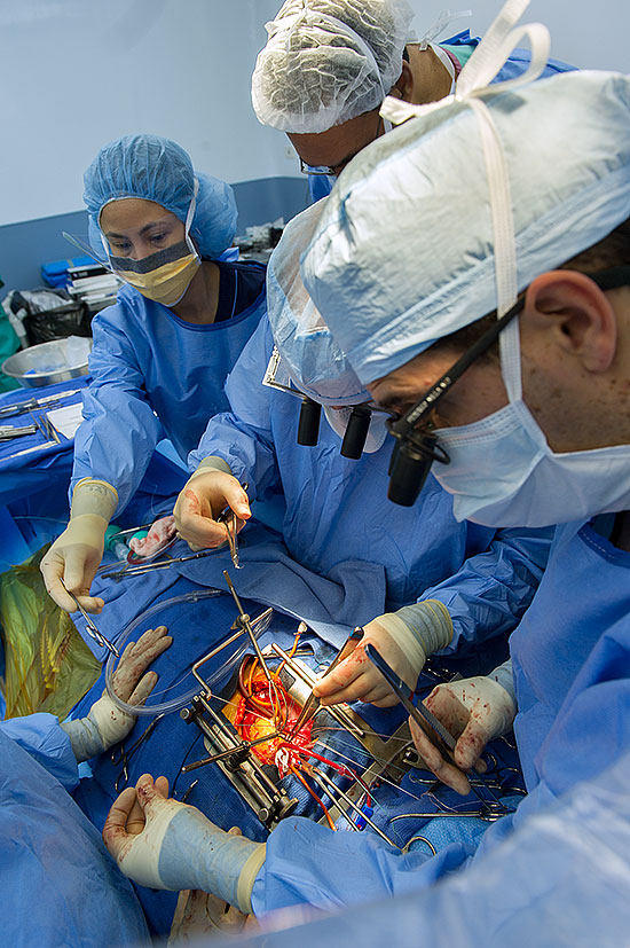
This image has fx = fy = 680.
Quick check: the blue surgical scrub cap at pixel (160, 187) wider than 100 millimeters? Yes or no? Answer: Yes
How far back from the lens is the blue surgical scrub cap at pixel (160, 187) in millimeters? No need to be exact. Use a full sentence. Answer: The range from the camera to the blue surgical scrub cap at pixel (160, 187) is 1149 millimeters.
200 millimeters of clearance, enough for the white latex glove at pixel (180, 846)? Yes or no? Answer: Yes
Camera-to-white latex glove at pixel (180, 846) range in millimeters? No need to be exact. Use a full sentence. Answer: The distance between the lens and the white latex glove at pixel (180, 846) is 712 millimeters.
